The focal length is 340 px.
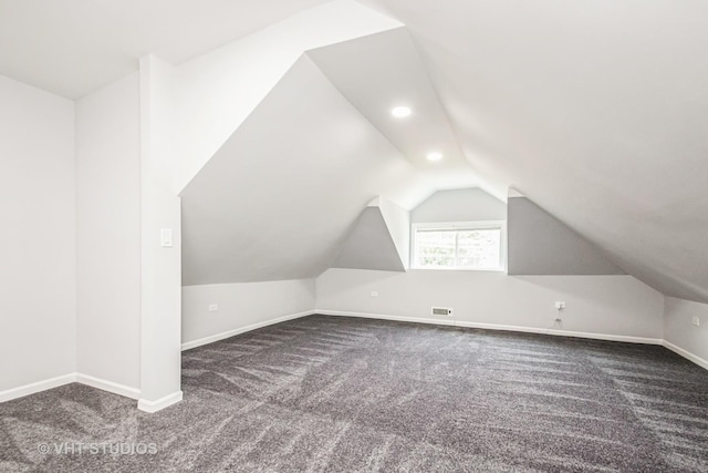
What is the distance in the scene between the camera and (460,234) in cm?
614

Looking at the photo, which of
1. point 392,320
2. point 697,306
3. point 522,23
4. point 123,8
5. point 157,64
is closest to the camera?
point 522,23

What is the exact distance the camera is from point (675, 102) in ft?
4.03

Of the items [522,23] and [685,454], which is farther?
[685,454]

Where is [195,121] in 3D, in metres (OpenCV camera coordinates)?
(-1.23, -0.89, 2.61)

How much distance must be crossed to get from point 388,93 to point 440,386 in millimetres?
2579

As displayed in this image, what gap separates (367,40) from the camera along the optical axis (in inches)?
81.6

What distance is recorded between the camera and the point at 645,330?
4.70 metres

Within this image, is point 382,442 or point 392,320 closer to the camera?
point 382,442

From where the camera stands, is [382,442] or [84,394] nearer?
[382,442]

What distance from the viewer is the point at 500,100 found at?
2.03 m

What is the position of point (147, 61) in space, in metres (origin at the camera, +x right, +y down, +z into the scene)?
(-1.49, -1.27, 2.43)

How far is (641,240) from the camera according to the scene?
2928 mm

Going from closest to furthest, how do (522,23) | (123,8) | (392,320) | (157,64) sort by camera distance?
(522,23) < (123,8) < (157,64) < (392,320)

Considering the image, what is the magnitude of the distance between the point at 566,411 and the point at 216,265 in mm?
3799

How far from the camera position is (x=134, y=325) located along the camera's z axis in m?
2.61

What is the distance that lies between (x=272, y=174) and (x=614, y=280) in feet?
16.3

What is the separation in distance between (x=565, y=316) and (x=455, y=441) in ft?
12.9

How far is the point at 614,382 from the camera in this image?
10.5 ft

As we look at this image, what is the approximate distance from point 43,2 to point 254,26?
3.67 feet

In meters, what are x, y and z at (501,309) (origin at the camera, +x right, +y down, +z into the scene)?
(2.39, 1.18, 5.44)

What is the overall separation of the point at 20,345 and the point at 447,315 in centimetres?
530

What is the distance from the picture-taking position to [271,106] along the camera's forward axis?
2.53m
